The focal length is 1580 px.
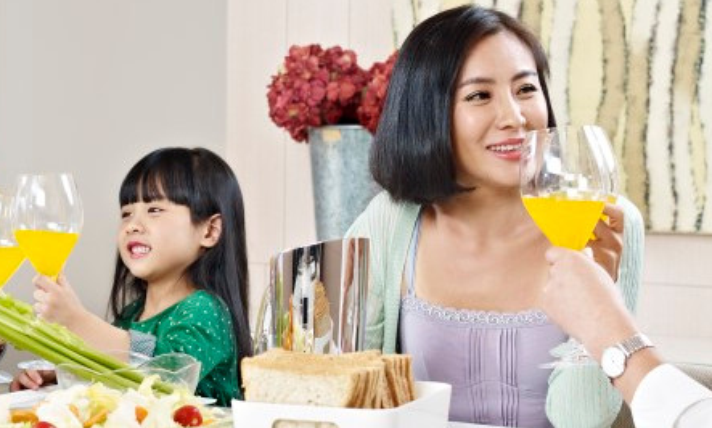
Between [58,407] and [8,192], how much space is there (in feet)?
1.78

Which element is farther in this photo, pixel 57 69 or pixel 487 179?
pixel 57 69

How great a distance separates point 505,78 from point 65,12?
7.87 feet

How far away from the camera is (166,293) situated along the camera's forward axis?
9.78 ft

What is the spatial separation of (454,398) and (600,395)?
25 centimetres

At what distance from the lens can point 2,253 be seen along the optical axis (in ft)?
6.58

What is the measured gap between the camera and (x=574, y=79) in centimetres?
388

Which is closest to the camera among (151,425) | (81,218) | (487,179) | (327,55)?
(151,425)

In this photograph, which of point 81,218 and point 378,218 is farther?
point 378,218

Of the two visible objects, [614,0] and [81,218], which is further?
[614,0]

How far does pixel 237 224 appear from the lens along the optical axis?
3.00 metres

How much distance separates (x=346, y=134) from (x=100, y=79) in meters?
1.26

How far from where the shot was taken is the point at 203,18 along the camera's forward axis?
446 centimetres

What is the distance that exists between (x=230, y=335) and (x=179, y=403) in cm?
122

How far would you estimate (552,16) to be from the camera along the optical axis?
3897mm

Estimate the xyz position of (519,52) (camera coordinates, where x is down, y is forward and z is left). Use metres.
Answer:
(-0.26, 2.59, -0.26)

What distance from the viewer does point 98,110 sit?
15.1ft

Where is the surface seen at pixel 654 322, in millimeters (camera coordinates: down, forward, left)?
(259, 3870, -711)

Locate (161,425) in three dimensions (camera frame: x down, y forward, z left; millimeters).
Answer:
(210, 1558, 193)

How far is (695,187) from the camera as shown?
378 cm

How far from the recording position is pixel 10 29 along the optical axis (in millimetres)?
4733

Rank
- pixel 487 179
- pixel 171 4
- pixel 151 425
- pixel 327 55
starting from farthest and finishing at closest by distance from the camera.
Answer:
pixel 171 4, pixel 327 55, pixel 487 179, pixel 151 425

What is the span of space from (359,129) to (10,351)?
93cm
